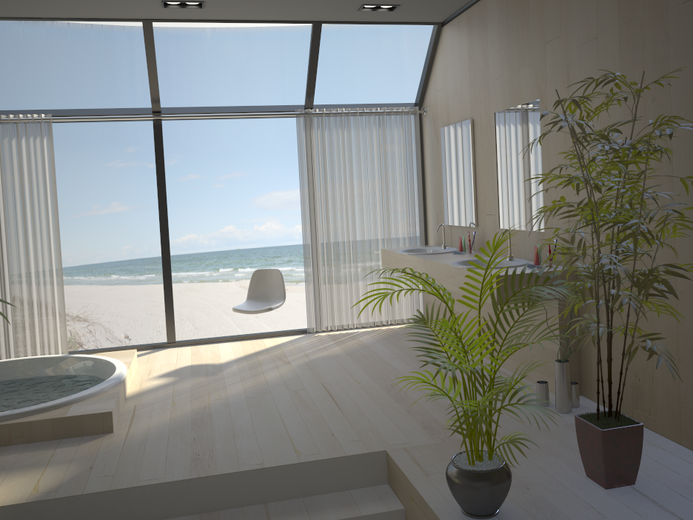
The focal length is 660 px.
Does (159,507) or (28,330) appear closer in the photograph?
(159,507)

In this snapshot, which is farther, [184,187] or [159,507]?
[184,187]

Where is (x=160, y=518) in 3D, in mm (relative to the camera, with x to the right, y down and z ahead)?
(-862, 1193, 3110)

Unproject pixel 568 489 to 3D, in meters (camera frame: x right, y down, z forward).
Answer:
(0.94, 0.96, 2.81)

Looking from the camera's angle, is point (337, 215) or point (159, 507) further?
point (337, 215)

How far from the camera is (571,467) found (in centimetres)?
303

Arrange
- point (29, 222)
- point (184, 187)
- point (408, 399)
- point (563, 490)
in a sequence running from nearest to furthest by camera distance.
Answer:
1. point (563, 490)
2. point (408, 399)
3. point (29, 222)
4. point (184, 187)

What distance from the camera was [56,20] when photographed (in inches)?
195

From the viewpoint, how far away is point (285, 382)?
4.65 metres

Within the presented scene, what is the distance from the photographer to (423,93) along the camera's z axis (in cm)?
619

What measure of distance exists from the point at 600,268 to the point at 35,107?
579 inches

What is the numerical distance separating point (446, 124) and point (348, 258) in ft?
5.05

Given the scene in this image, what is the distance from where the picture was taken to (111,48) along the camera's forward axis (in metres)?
15.0

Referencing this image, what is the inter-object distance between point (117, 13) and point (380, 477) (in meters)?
3.85

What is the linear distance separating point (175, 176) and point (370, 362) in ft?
38.9

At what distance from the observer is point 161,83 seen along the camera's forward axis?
1548 centimetres

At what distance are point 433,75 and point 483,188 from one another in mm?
1443

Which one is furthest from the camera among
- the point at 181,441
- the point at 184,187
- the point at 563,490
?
the point at 184,187

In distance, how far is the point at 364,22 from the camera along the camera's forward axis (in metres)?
5.47

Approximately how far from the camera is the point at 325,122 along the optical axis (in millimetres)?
6031

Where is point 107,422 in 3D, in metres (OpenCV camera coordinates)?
(-1.36, 0.93, 3.81)

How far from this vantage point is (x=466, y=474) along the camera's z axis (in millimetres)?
2562

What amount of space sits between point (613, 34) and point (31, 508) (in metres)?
3.65
